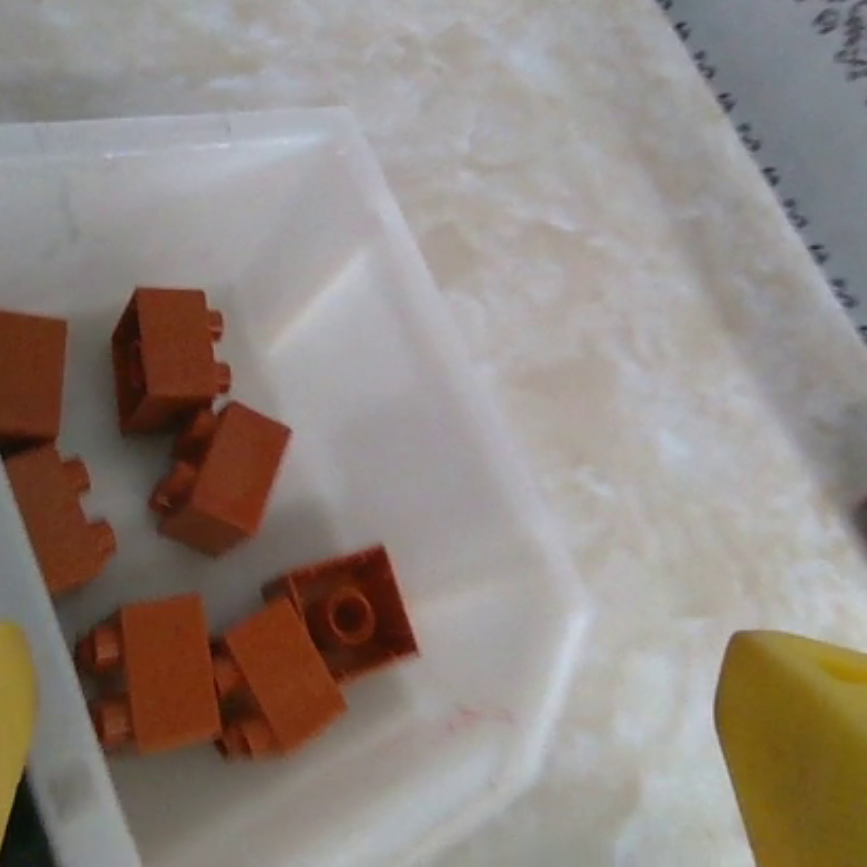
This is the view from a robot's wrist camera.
Q: To list the orange-brown lego near [210, 497] ahead of the orange lego near [347, 601] when naming things across the image from one edge to the other, which edge, right or left, do you begin at?
A: left
Q: Which direction, left or right, would a camera pan that heads away from the orange-brown lego near [210, 497]?
A: right
